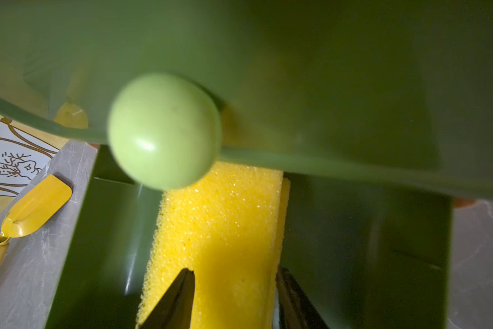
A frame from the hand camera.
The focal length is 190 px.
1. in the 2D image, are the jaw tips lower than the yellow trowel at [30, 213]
Yes
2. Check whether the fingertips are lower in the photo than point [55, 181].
Yes
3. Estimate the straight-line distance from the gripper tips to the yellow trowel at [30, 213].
0.328 metres
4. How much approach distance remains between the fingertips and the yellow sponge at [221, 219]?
0.016 metres
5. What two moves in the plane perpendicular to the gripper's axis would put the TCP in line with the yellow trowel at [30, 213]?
Left 0.282 metres, then down 0.080 metres
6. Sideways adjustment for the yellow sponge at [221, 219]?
Left 0.005 metres
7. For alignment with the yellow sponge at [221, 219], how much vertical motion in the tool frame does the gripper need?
Up 0.022 metres
